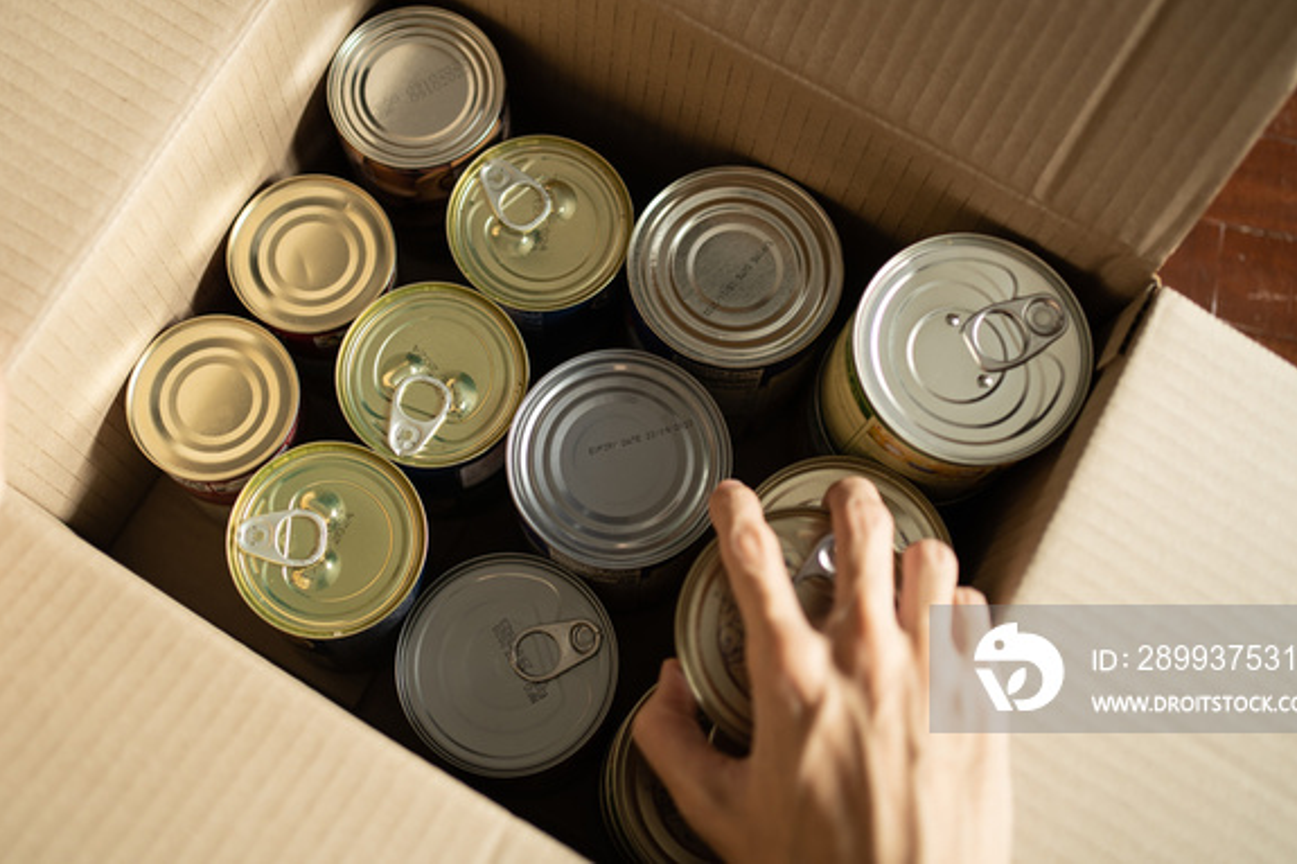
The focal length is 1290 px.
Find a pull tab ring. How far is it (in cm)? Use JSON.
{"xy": [1027, 325], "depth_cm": 39.7}
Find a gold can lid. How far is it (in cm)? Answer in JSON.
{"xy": [725, 621], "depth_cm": 35.7}
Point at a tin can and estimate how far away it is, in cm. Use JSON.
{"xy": [955, 364], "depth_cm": 40.2}
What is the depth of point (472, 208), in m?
0.45
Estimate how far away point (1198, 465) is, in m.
0.37
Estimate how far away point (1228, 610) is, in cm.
36.2
